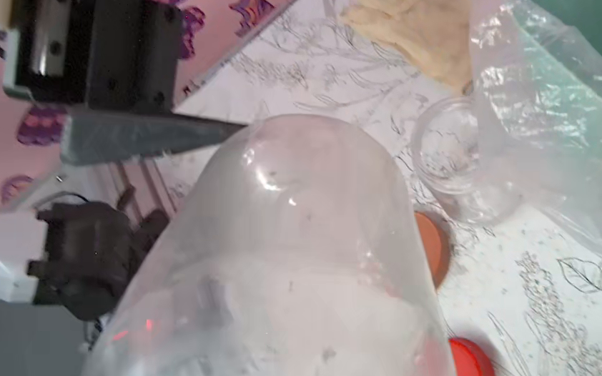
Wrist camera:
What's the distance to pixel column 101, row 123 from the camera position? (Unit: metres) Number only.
0.220

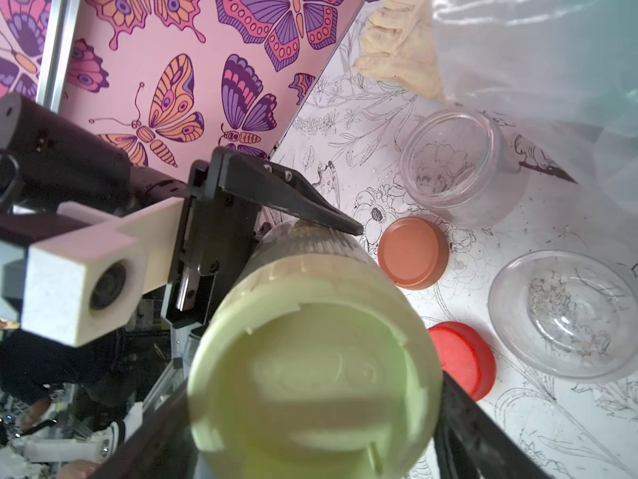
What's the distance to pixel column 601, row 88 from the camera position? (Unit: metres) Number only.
0.085

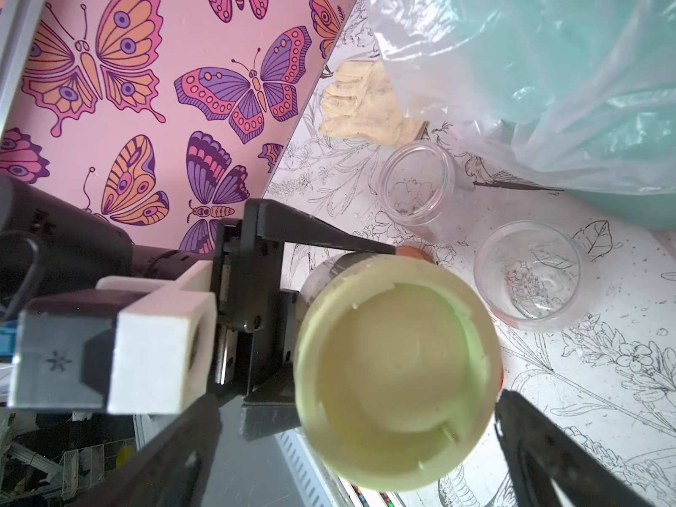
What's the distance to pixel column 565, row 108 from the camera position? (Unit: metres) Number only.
0.111

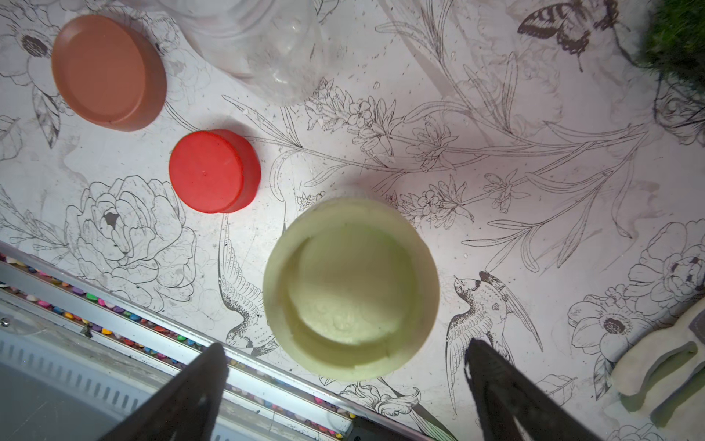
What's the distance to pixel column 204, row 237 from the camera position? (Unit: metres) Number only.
0.249

